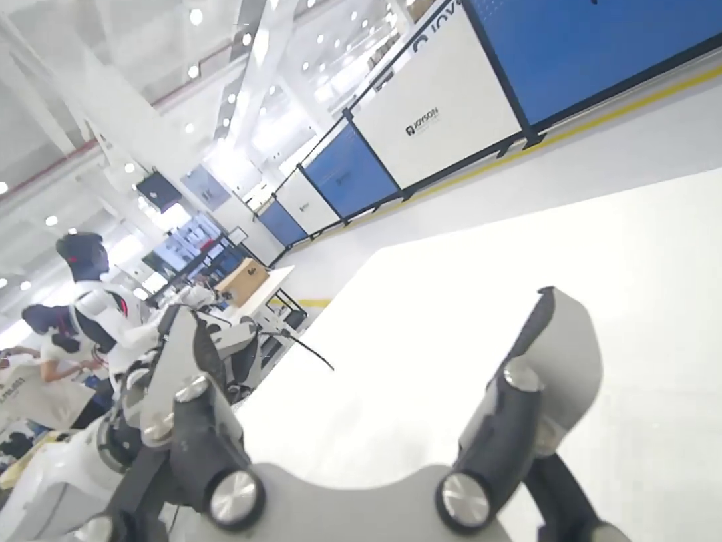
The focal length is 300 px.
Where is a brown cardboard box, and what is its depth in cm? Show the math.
Pixel: (250, 273)
Edges: (231, 293), (259, 264)
Span in pixels = √((259 - 231)² + (293 - 264)²) = 40 px
Actual span ≈ 27.9 cm
Distance = focal length × actual span / span in pixels = 300 × 27.9 / 40 = 209.2 cm
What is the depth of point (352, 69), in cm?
487.1
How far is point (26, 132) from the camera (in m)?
3.425
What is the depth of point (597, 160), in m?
1.575
